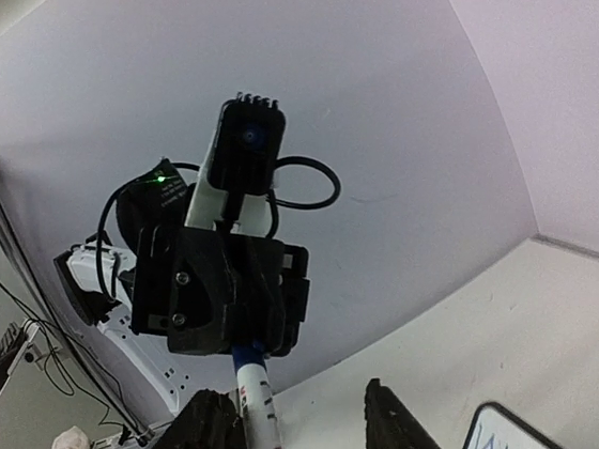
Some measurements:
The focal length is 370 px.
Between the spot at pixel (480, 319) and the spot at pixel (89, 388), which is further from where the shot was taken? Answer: spot at pixel (89, 388)
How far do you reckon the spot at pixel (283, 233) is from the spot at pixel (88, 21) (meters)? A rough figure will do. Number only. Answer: 0.59
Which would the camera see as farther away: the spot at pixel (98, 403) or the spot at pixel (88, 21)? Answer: spot at pixel (98, 403)
